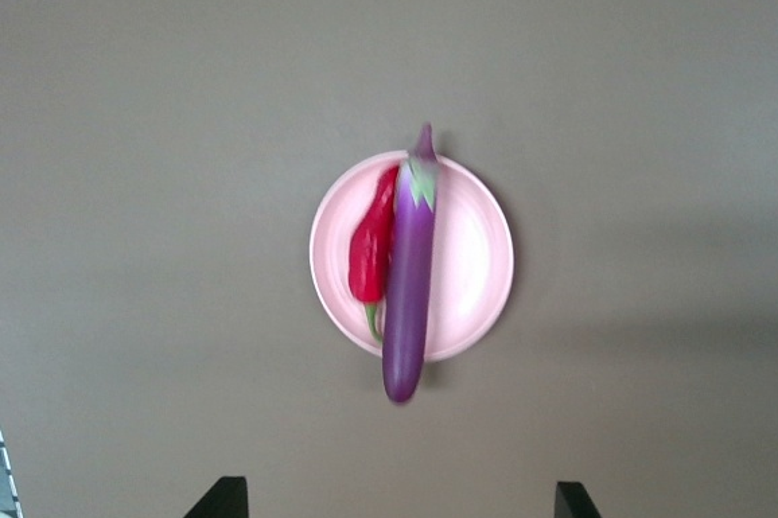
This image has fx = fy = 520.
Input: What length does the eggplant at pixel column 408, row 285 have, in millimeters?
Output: approx. 245 mm
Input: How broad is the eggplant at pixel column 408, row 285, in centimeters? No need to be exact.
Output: approx. 4 cm
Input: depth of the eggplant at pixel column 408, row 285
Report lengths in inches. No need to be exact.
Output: approx. 18 in
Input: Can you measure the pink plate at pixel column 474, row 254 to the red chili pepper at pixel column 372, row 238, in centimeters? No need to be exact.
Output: approx. 10 cm
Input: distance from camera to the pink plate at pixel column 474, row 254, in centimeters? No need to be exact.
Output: approx. 50 cm
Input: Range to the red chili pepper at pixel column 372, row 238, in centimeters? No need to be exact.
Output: approx. 48 cm
